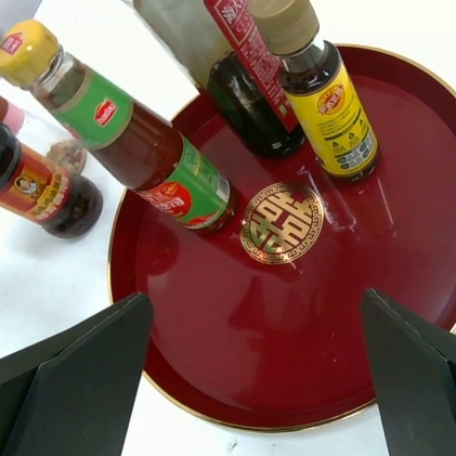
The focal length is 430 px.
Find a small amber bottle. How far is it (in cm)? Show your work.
Position in the image: (314, 78)
Endpoints: (285, 91), (344, 66)
Span in the image = √((344 − 285)² + (91 − 66)²) = 64 px
True span ≈ 3.5 cm
Depth = focal length × true span / span in the image = 430 × 3.5 / 64 = 23.5 cm
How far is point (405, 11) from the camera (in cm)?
36.0
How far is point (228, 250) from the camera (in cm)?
34.4
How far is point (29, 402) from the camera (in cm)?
7.5
